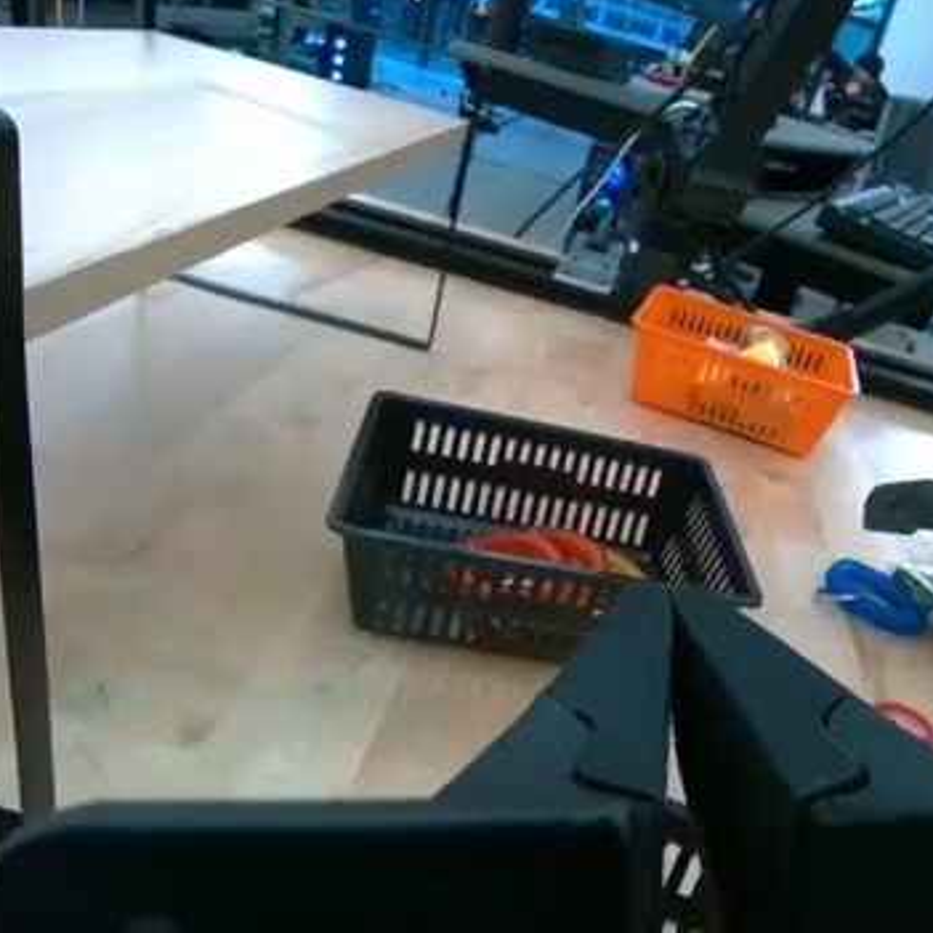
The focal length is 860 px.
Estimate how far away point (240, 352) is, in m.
0.511
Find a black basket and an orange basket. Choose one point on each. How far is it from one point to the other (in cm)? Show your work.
Black basket: pixel (461, 471), depth ≈ 39.6 cm
Orange basket: pixel (769, 402), depth ≈ 56.9 cm
Gap in the image plane ≈ 18.4 cm
Depth gap = 56.9 - 39.6 = 17.3 cm
Total distance = sqrt(gap in the image plane^2 + depth gap^2) = sqrt(18.4^2 + 17.3^2) = 25.3 cm
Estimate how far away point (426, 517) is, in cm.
39.7
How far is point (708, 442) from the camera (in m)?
0.568
